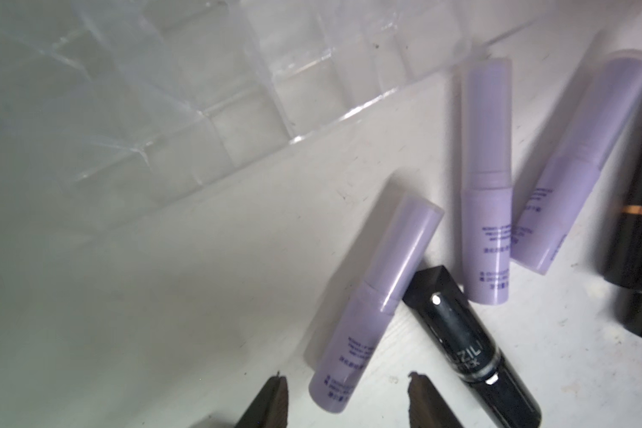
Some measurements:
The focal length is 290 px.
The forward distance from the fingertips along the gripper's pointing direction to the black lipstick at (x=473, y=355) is 1.3cm.
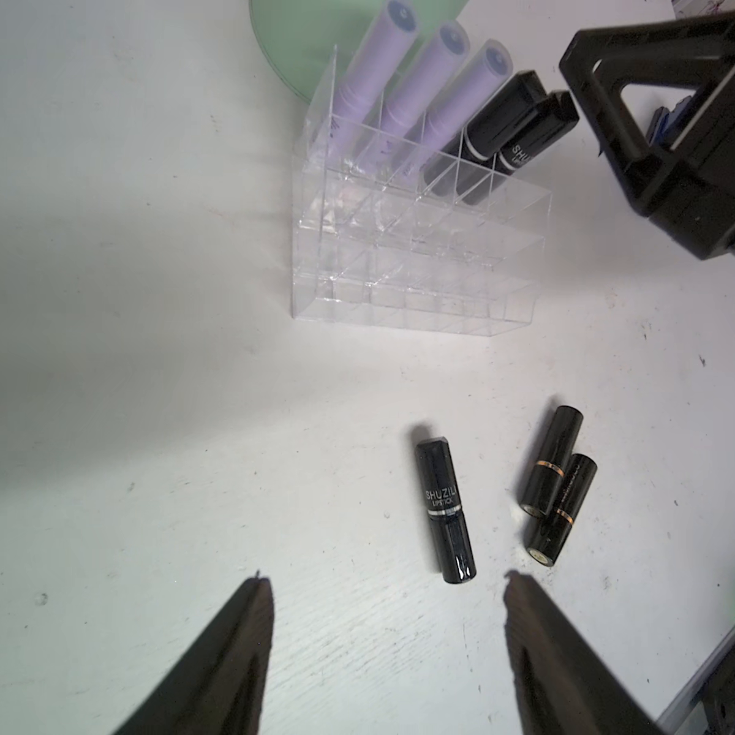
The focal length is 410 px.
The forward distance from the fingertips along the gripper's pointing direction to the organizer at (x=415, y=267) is 20.0cm.
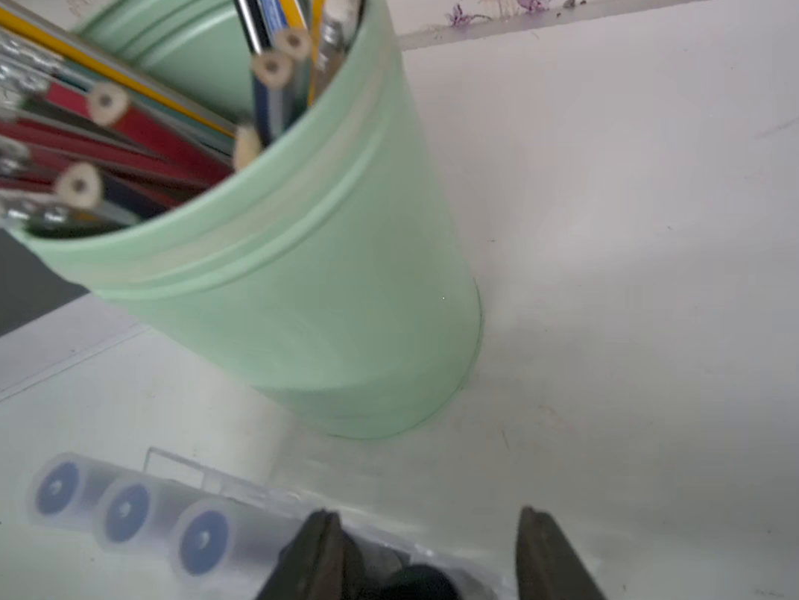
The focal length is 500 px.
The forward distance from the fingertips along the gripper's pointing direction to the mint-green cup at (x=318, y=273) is 4.6cm.
